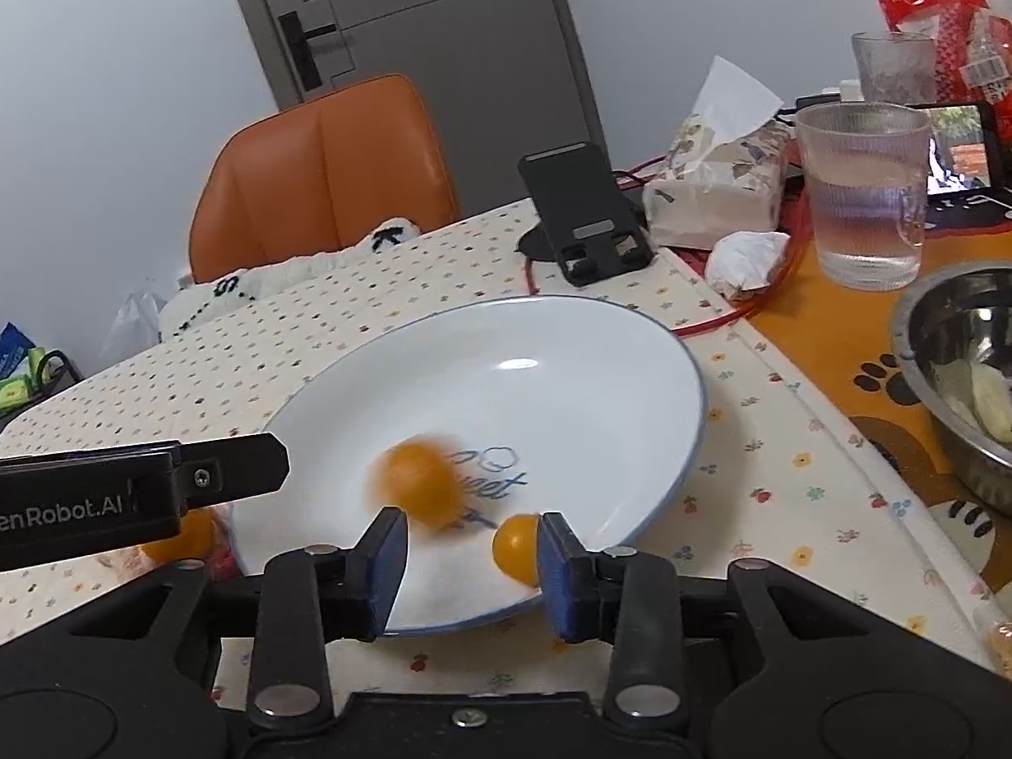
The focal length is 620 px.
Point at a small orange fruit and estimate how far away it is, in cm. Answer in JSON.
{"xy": [417, 478], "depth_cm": 23.8}
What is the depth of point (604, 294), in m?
0.39
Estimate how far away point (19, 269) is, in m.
1.59
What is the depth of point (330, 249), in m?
0.91
